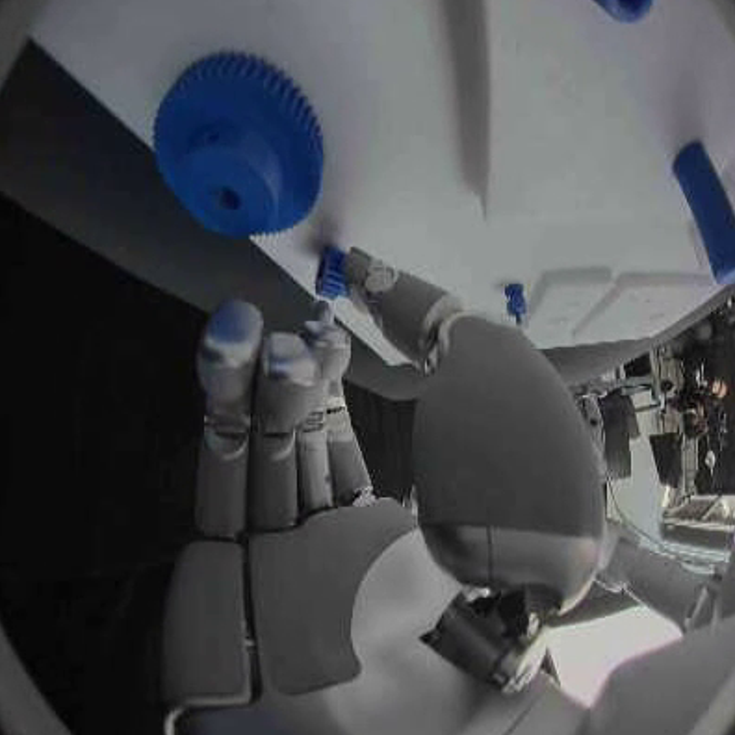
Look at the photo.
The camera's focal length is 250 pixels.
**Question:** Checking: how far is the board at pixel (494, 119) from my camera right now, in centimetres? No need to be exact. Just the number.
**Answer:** 5

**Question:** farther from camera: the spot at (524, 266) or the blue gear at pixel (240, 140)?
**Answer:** spot at (524, 266)

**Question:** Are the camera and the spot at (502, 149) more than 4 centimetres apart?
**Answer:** yes

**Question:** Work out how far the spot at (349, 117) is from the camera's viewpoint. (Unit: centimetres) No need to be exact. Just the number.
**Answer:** 6

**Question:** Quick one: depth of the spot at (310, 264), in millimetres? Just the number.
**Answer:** 140

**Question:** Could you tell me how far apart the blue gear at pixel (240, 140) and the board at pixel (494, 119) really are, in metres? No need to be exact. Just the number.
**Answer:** 0.07

